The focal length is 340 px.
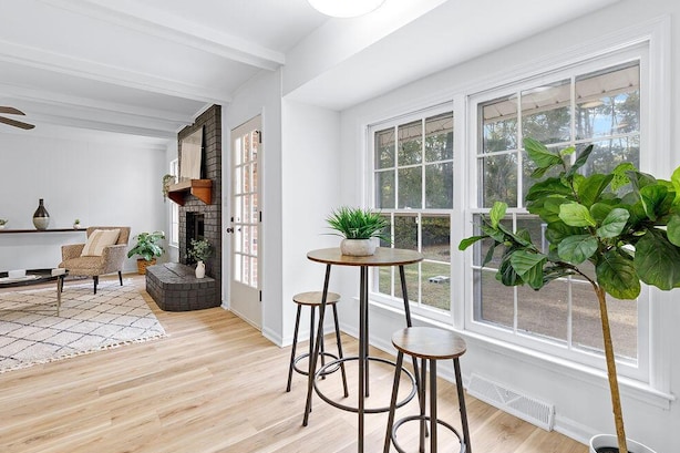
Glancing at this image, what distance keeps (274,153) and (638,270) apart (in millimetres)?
2704

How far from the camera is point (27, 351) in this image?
285 centimetres

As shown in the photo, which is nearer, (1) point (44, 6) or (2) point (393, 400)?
(2) point (393, 400)

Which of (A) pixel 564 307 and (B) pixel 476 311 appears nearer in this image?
(A) pixel 564 307

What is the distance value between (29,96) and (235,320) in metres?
3.39

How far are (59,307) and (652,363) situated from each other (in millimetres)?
5149

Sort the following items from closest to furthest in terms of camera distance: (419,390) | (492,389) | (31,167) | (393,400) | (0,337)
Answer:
(393,400)
(419,390)
(492,389)
(0,337)
(31,167)

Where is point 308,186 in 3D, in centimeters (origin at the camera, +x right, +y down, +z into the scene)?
(-29, -37, 319)

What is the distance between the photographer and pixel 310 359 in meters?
1.98

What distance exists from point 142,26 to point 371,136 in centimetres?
193

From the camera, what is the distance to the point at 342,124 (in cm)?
339

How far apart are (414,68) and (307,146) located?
119 centimetres

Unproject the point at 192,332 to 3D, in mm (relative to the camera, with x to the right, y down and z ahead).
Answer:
(-1456, 1047, 3375)

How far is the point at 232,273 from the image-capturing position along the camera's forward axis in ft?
13.5

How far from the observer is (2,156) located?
570cm

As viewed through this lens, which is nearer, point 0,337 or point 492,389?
point 492,389

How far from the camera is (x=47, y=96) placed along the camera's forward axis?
3902mm

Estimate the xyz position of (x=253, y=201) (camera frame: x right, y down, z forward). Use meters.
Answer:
(-0.92, -0.27, 3.63)

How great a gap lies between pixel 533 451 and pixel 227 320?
9.86 feet

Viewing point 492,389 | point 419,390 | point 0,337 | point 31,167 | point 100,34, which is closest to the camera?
point 419,390

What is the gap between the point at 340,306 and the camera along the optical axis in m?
3.42

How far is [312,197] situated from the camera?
10.6ft

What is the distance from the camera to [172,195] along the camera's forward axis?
5405mm
